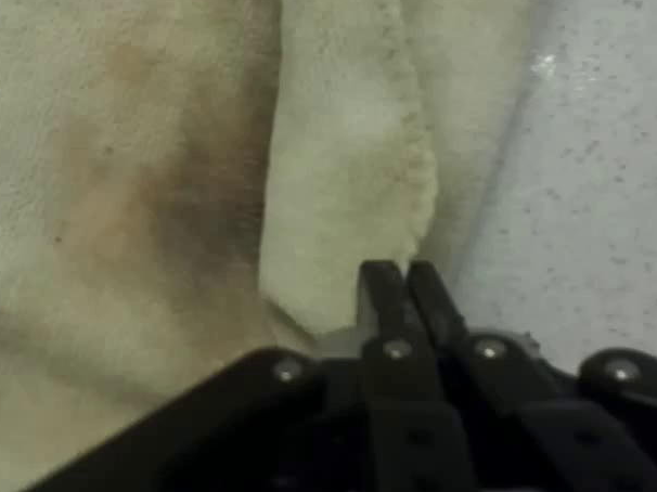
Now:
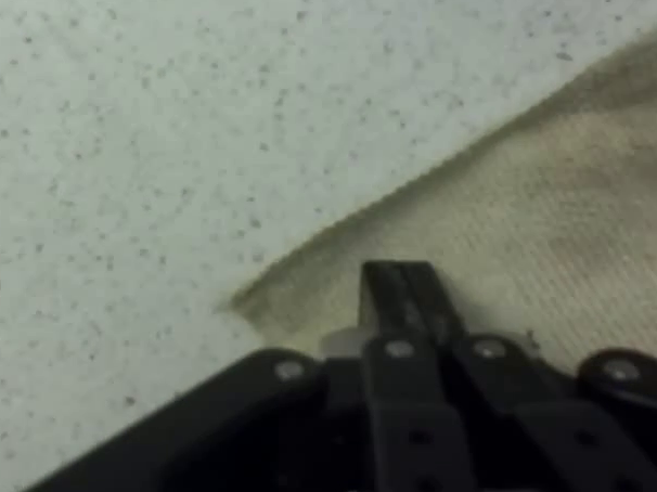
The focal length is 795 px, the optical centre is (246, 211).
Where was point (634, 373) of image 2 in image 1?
on the gripper
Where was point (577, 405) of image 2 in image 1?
on the gripper
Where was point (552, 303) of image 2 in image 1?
[104, 9]
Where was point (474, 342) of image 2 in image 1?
on the gripper
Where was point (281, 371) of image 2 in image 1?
on the gripper
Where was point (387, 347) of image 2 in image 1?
on the gripper
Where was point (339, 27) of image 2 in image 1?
out of view
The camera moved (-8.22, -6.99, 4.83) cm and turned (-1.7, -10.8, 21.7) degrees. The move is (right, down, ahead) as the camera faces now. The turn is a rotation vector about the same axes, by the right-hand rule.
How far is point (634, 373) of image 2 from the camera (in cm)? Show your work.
Same point in image 1: it moves with the camera, so can't triangulate
Depth by eye ≈ 11.7 cm
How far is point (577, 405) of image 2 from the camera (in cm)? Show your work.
Same point in image 1: it moves with the camera, so can't triangulate
Depth by eye ≈ 10.4 cm
